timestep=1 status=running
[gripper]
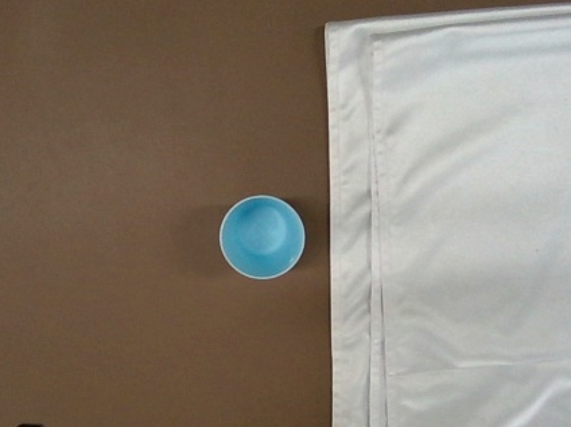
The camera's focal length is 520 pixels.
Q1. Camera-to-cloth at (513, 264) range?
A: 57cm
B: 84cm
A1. A

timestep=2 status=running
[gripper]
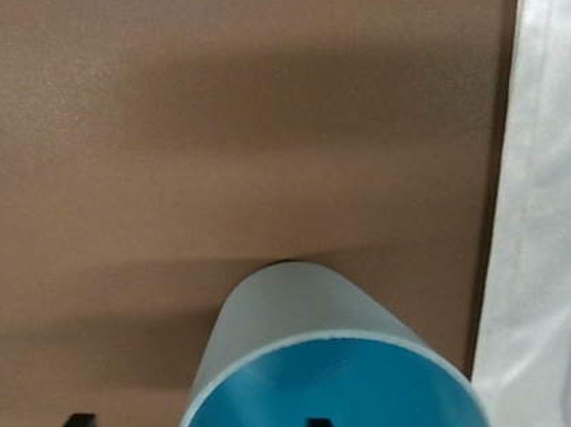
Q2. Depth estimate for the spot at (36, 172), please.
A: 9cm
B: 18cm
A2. B

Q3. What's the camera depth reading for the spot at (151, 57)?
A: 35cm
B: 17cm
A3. B

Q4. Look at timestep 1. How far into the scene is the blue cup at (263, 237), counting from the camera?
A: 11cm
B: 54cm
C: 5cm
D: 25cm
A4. B

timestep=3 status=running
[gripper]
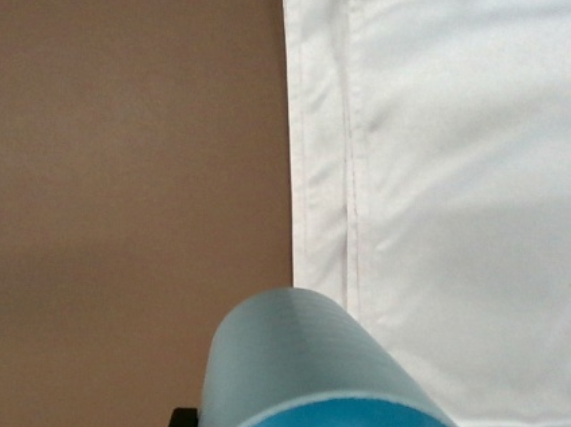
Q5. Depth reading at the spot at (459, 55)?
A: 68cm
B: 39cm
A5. B

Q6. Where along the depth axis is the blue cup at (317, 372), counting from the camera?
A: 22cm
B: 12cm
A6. B

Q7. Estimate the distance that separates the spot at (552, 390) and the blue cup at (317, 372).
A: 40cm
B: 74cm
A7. A

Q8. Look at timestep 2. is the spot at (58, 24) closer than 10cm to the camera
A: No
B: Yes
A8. A

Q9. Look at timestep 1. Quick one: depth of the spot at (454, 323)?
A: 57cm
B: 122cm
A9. A

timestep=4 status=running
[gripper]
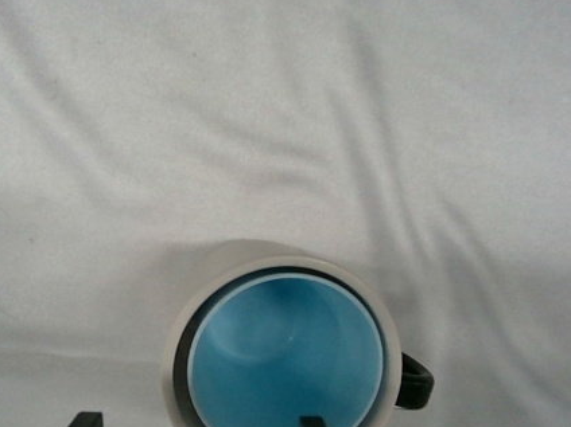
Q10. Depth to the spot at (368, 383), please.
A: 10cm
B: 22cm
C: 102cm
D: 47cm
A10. B

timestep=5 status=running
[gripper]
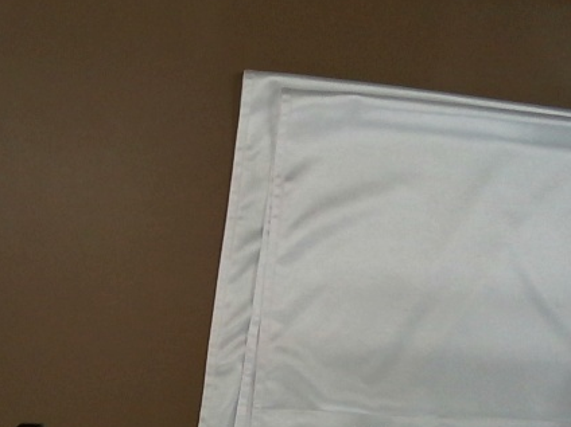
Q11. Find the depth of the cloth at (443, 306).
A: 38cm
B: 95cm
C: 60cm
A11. C

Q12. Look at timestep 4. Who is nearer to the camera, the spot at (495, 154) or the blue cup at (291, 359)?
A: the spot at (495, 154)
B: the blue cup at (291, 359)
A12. B

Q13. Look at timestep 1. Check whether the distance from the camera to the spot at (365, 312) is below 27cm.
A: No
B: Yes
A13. A

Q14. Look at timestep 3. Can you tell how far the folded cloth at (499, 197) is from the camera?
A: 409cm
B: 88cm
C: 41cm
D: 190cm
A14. C

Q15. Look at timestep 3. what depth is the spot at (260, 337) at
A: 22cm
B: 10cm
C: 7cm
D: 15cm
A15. D

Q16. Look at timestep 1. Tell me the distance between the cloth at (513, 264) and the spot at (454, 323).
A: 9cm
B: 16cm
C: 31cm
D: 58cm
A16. A

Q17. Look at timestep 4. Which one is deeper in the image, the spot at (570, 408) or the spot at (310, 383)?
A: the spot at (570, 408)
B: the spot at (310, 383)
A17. A

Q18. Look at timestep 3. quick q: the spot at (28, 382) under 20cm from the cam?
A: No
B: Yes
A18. A

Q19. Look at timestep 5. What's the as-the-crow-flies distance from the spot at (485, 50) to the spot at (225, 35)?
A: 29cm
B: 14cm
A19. A

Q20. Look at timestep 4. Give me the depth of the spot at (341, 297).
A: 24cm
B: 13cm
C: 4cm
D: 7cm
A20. A

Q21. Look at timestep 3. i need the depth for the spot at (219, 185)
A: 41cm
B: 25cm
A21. A

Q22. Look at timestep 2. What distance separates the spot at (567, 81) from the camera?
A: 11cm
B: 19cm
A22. B

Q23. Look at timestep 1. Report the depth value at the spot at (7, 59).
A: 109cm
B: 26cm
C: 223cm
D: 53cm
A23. D

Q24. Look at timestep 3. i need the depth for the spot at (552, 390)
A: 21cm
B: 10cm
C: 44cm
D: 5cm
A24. C

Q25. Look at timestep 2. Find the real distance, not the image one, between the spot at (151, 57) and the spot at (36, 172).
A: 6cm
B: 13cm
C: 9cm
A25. A

